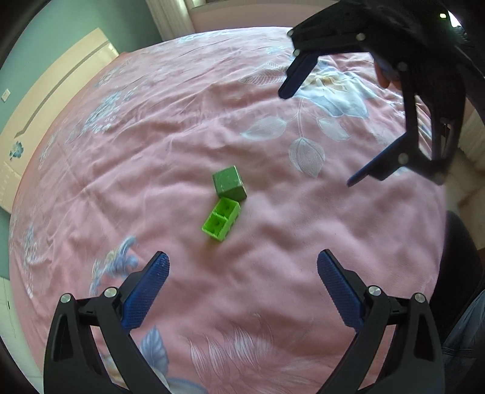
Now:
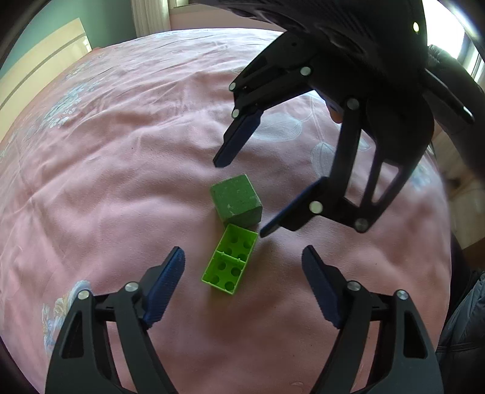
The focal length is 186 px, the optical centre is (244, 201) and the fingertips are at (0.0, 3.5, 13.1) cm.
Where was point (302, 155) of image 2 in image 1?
[282, 148]
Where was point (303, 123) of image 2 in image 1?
[287, 123]
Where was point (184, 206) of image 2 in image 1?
[198, 187]
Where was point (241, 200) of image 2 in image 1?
[228, 182]
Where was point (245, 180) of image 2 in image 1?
[233, 170]
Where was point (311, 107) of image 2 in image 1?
[299, 108]
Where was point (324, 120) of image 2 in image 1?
[306, 118]
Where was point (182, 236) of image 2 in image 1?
[196, 205]
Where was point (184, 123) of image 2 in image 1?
[202, 130]
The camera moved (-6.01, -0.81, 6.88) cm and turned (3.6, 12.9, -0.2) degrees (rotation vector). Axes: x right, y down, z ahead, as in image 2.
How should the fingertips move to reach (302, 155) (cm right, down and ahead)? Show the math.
In image 1: (282, 148)
Lens distortion: small
Corrected for the turn = (282, 148) rotated by (-3.6, -12.9, 0.2) degrees = (239, 161)
Parallax in x = 239 - 302 = -63 px
Pixels from centre = 239 - 244 = -5 px
Depth = (focal length * move right - pixels from centre * move ahead) / parallax = (186 * (-6.01) - (-5) * 6.88) / (-63) = (-1117.86 - (-34.4)) / (-63) = -1083.46 / (-63) = 17.2 cm
Right of the camera: about 5.7 cm
Down from the camera: about -4.6 cm
From the fingertips = (right, down, depth) - fingertips = (5.7, -4.6, 17.2) - (0.0, 3.5, 13.1) = (5.7, -8.1, 4.1) cm
Between the fingers? no
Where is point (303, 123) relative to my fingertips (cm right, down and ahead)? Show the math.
In image 1: (287, 123)
Lens distortion: large, but it has little effect on this depth
Corrected for the turn = (287, 123) rotated by (-3.6, -12.9, 0.2) degrees = (244, 138)
Parallax in x = 244 - 303 = -59 px
Pixels from centre = 244 - 244 = 0 px
Depth = (focal length * move right - pixels from centre * move ahead) / parallax = (186 * (-6.01) - 0 * 6.88) / (-59) = (-1117.86 - 0) / (-59) = -1117.86 / (-59) = 18.9 cm
Right of the camera: about 6.6 cm
Down from the camera: about -8.8 cm
From the fingertips = (right, down, depth) - fingertips = (6.6, -8.8, 18.9) - (0.0, 3.5, 13.1) = (6.6, -12.3, 5.8) cm
Between the fingers? no
